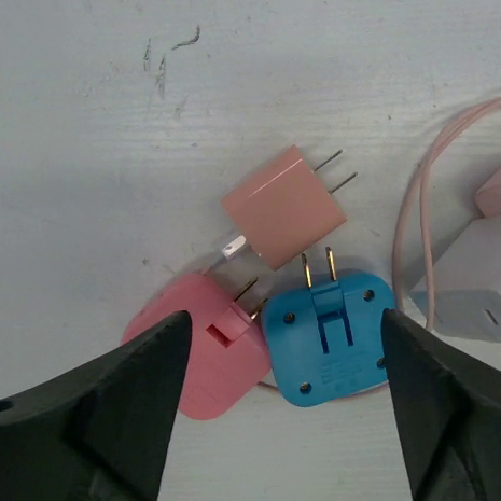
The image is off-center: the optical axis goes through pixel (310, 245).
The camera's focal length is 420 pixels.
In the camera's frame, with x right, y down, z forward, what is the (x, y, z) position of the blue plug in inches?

(0.2, 1.6, 8.3)

